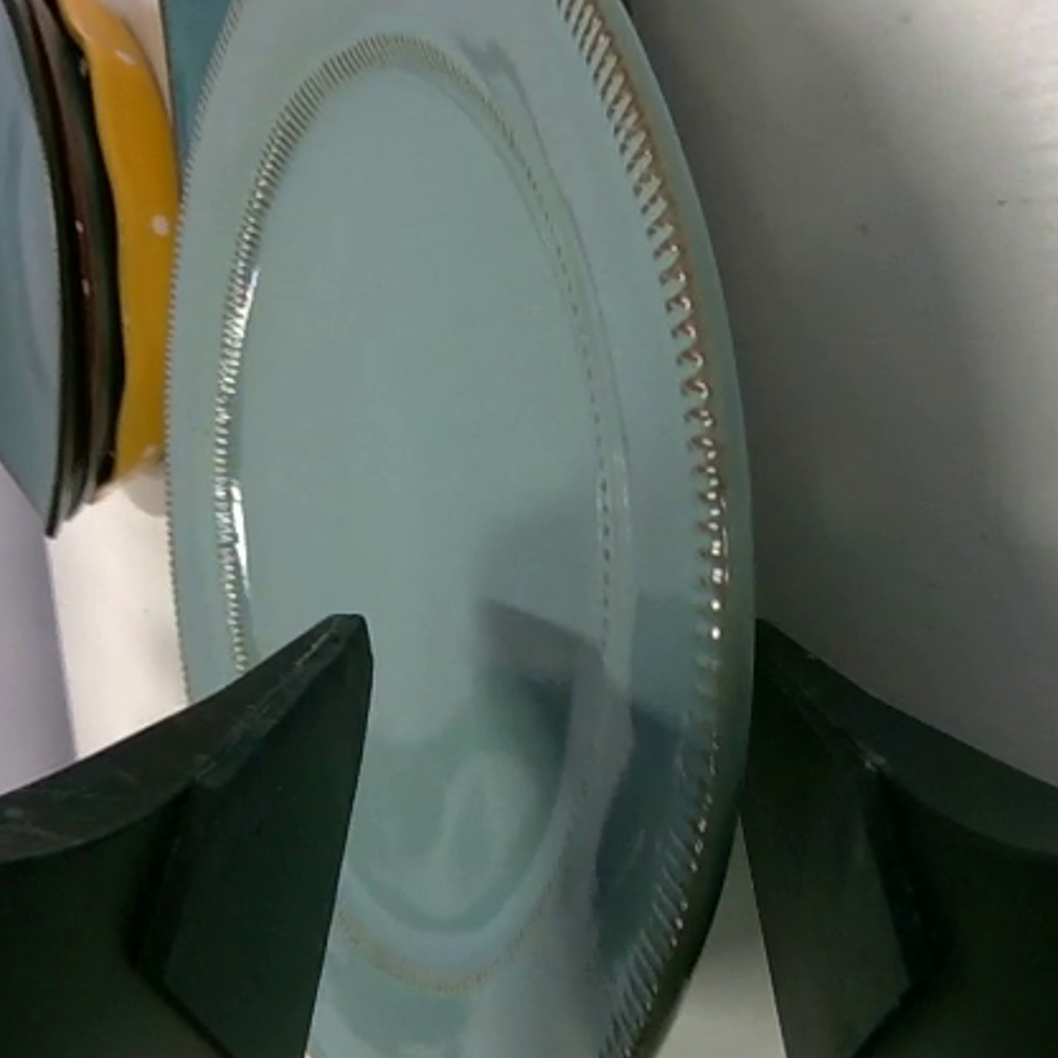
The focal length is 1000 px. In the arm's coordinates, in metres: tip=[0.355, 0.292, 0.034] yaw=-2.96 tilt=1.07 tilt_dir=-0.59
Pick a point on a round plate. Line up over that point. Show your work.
Round plate: at (457, 419)
Where the gripper would land: (585, 627)
Error right in the picture ≈ -0.038 m
Error up in the picture ≈ 0.028 m
Picture right, in the arm's axes = (cos(yaw), sin(yaw)) = (cos(-2.96), sin(-2.96)) = (-0.984, -0.181)
Picture up, in the arm's axes = (-sin(yaw), cos(yaw)) = (0.181, -0.984)
Move = error right * picture right + error up * picture up = -0.038 * (-0.984, -0.181) + 0.028 * (0.181, -0.984) = (0.042, -0.021) m
Goal = tip + move = (0.355, 0.292) + (0.042, -0.021) = (0.397, 0.271) m
Distance to move = sqrt(0.042^2 + (-0.021)^2) = 0.047 m
Lined up before moving (within 0.02 m)? 0.047 >= 0.02, so no
